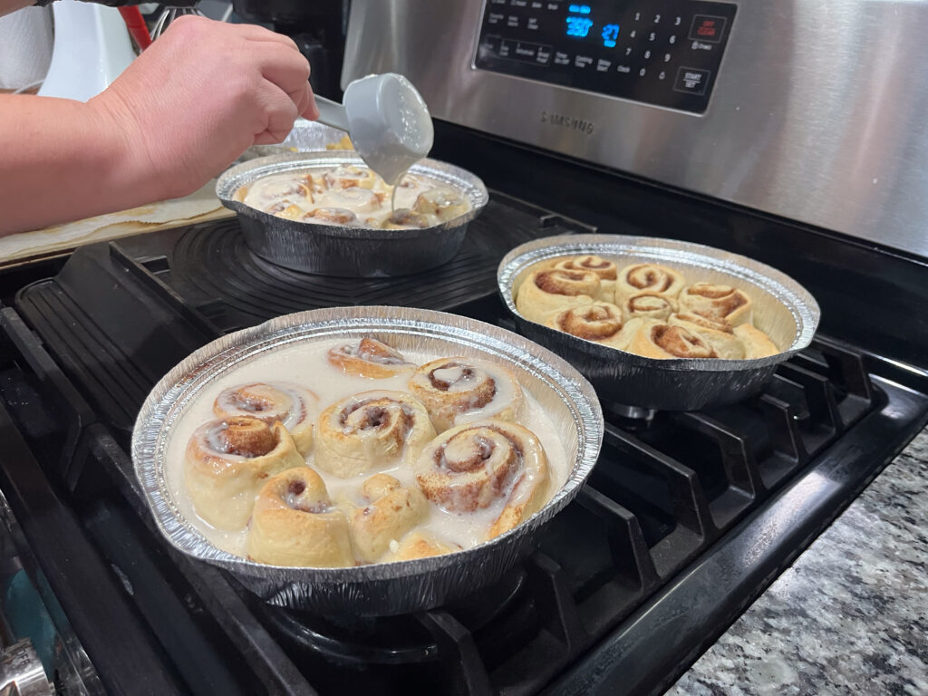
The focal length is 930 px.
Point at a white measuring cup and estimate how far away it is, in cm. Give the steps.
Position in the image: (382, 122)
Edge pixels: (345, 91), (424, 156)
Span in the image = sqrt((424 - 345)^2 + (156 - 91)^2) = 102 px
Actual span: about 6.8 cm
Distance from the camera = focal length * actual span / span in the image = 930 * 6.8 / 102 = 62.0 cm
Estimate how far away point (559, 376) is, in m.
0.439
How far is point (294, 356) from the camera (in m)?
0.464
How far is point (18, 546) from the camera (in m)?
0.401
